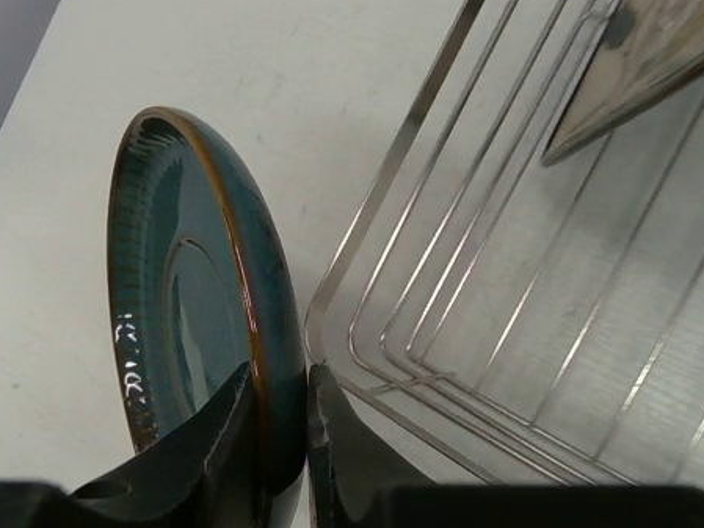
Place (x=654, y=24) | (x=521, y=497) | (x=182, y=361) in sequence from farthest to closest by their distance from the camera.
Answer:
(x=654, y=24)
(x=182, y=361)
(x=521, y=497)

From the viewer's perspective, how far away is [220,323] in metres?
0.182

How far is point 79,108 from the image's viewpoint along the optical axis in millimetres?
492

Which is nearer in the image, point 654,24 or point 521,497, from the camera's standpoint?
point 521,497

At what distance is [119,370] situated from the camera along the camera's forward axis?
0.228 metres

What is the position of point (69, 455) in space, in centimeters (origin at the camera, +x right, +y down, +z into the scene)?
(-20.0, 13.5, 41.2)

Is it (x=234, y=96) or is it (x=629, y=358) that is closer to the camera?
(x=629, y=358)

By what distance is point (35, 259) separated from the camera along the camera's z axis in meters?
0.472

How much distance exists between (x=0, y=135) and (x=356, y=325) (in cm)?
38.5

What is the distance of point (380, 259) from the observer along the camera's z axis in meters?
0.355

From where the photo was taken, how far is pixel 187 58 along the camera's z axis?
0.457 meters

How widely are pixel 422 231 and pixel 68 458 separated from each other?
0.292 m

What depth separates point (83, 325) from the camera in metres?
0.436

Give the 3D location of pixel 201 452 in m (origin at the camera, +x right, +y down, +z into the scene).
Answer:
(-0.022, 0.028, 0.087)

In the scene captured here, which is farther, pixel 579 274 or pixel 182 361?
pixel 579 274

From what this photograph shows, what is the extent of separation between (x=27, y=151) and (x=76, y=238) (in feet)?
0.358

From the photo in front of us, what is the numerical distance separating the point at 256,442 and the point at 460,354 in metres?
0.225

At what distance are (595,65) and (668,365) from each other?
144 millimetres

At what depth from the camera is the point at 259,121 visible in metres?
0.416

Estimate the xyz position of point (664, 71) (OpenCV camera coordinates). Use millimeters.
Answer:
(87, -54, 182)

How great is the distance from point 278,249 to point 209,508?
7.1cm

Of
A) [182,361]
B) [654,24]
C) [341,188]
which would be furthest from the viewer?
[341,188]

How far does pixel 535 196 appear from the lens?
33.2cm
